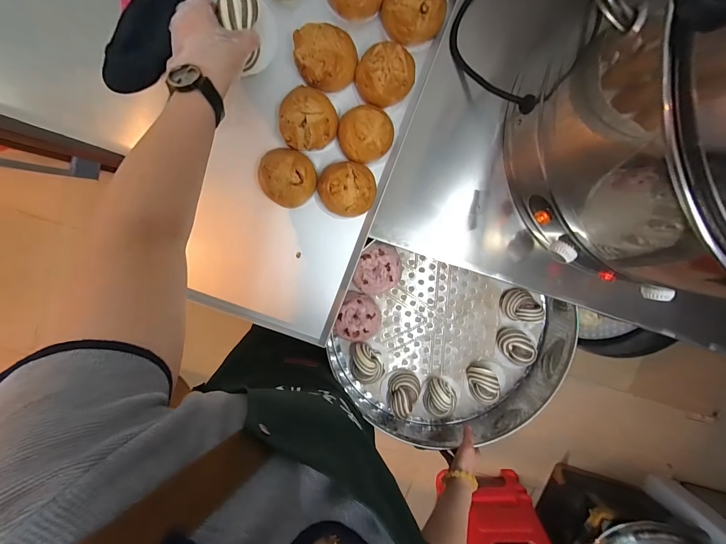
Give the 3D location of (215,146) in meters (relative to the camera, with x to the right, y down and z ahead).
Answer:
(-0.236, -0.202, 0.494)

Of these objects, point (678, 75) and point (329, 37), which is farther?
point (329, 37)

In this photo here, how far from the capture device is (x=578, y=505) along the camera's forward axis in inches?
50.47

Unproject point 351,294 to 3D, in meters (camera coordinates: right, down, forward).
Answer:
(-0.025, 0.051, 0.687)

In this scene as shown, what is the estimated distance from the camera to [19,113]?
1.680ft

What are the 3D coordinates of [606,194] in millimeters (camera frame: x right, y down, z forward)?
(497, -158, 629)

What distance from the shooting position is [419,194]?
0.92 metres

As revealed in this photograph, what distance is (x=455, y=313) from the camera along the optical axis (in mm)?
721

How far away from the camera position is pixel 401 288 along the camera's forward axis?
71.2 centimetres

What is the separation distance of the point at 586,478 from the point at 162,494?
1.79m

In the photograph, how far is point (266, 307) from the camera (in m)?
0.56

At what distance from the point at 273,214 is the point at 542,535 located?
4.928 ft

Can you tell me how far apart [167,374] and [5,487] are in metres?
0.10

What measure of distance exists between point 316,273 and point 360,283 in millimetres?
110

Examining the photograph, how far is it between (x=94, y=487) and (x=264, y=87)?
1.731 ft

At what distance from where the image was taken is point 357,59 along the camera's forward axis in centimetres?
47.1

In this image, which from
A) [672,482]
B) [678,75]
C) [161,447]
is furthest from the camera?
[672,482]

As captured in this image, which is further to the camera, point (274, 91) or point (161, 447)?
point (274, 91)

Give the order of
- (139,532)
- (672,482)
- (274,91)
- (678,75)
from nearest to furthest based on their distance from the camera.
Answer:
1. (139,532)
2. (678,75)
3. (274,91)
4. (672,482)

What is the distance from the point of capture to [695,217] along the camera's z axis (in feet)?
0.85

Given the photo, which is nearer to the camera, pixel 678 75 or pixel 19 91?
pixel 678 75

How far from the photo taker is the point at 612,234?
0.65 m

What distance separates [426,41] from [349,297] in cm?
48.0
